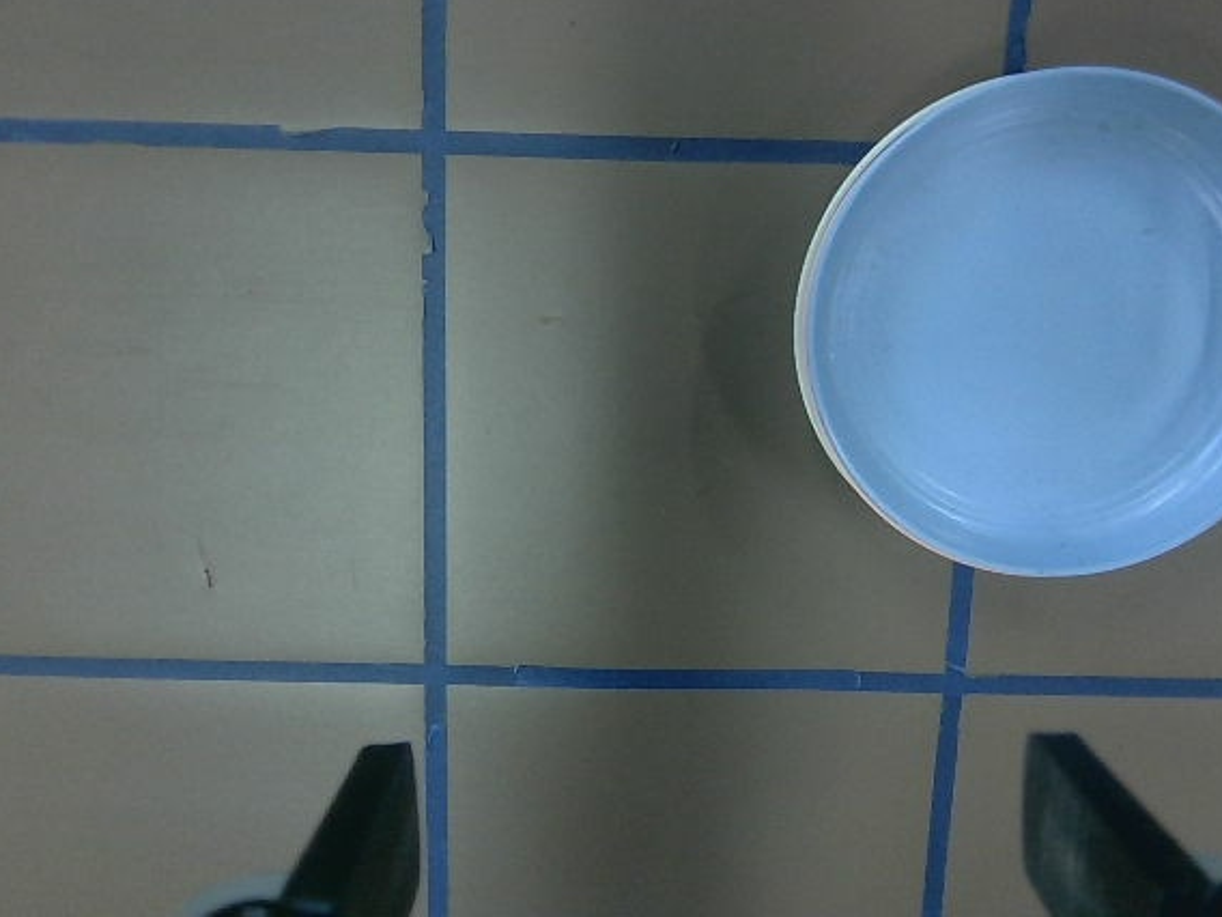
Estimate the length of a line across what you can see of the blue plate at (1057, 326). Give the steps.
True span ≈ 20.6 cm
Edges: (1057, 69), (1057, 573)
Span in the image = 573 − 69 = 504 px
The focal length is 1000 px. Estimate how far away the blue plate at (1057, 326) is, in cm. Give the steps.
Depth = focal length × true span / span in the image = 1000 × 20.6 / 504 = 40.9 cm
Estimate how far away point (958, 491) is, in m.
0.442
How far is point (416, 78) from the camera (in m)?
0.417
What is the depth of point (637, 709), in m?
0.470
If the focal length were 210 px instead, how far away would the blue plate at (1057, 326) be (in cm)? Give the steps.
Depth = focal length × true span / span in the image = 210 × 20.6 / 504 = 8.6 cm
